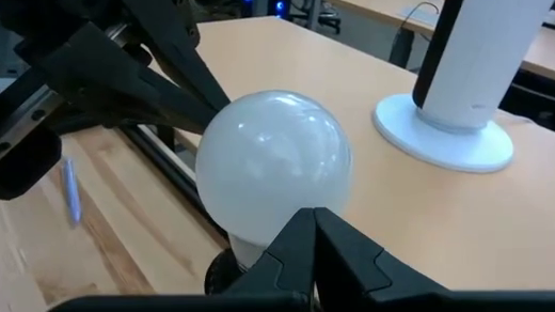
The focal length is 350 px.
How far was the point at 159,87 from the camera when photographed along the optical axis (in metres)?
0.161

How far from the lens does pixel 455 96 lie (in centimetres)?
64.6

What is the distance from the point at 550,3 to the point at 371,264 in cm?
68.5

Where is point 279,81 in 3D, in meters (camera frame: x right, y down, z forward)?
(0.004, -0.185, 0.882)

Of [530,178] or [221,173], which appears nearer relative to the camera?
[221,173]

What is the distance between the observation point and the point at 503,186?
2.033 ft

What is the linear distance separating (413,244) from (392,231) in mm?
33

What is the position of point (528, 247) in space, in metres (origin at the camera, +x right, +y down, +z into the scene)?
(0.371, 0.135, 0.500)

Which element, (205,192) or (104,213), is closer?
(205,192)

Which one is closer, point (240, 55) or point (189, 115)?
point (189, 115)

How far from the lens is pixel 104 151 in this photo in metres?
0.574

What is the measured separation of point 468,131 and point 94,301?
0.768 metres

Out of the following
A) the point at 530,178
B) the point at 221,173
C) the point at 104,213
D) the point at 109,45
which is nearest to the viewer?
the point at 221,173

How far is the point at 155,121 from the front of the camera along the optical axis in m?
0.181

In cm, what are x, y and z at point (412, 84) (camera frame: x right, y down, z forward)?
(37.6, -19.7, 97.0)

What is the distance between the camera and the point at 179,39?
163 mm

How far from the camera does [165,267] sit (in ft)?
1.343

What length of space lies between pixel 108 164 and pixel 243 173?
1.601ft

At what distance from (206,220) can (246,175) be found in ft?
1.190

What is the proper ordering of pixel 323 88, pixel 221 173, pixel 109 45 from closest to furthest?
1. pixel 221 173
2. pixel 109 45
3. pixel 323 88

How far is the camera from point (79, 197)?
48.5cm

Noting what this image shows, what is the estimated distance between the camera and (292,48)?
1107mm

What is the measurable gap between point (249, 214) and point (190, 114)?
6.0 cm
